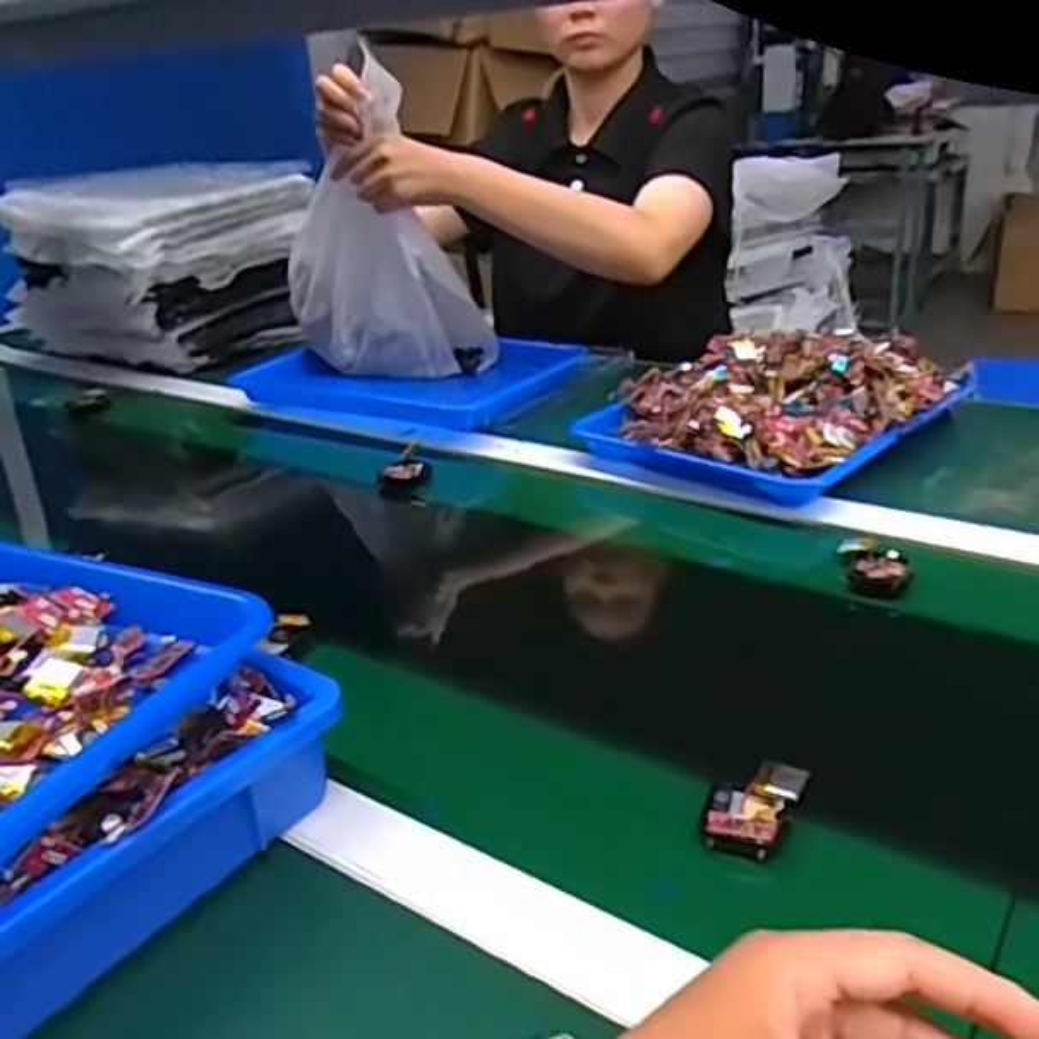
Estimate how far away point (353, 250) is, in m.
1.009
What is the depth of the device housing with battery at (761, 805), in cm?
45.3
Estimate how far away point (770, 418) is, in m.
0.841
